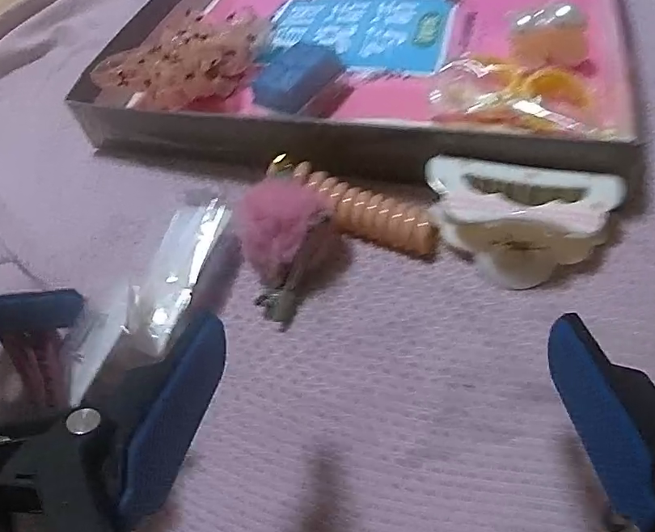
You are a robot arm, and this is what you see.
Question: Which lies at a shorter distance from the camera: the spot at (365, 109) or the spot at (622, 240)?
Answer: It's the spot at (622, 240).

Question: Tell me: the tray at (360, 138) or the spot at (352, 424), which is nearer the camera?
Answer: The closer one is the spot at (352, 424).

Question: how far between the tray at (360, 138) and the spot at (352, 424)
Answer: Looks like 4.4 in.

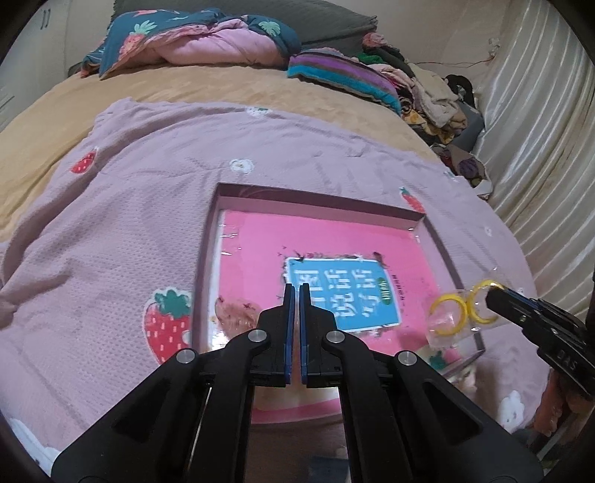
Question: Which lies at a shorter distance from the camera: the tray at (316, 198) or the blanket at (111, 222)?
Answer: It's the blanket.

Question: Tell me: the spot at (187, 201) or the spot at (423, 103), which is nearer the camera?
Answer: The closer one is the spot at (187, 201).

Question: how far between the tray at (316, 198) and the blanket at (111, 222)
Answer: Looks like 9.3 in.

